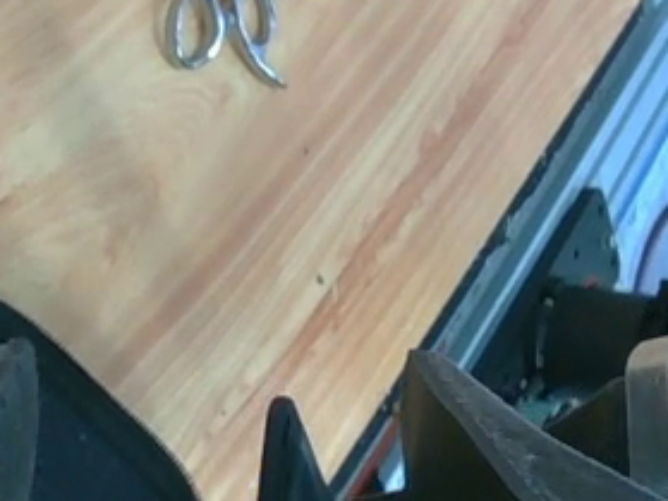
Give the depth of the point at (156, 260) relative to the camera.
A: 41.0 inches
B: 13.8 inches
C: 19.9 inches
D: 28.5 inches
B
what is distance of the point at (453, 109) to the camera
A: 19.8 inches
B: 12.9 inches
A
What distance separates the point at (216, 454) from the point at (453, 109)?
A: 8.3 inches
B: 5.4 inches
A
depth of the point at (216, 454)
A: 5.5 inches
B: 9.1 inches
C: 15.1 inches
C
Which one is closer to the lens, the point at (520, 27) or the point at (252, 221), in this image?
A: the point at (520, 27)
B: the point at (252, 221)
B
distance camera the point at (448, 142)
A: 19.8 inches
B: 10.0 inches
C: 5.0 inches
A
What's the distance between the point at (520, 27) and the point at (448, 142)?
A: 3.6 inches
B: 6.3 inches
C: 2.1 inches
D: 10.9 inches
A
